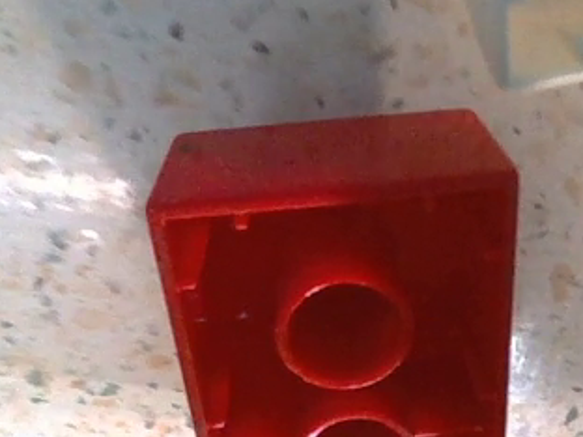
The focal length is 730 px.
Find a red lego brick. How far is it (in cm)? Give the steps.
Position in the image: (346, 370)
Edges: (189, 398), (507, 372)
Size in pixels = √((507 − 189)² + (398 − 372)²) = 319 px
Actual size ≈ 3.1 cm
Distance = focal length × actual size ÷ size in pixels = 730 × 3.1 ÷ 319 = 7.1 cm
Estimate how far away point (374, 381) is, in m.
0.070
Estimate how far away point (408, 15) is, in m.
0.085
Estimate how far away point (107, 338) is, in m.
0.104
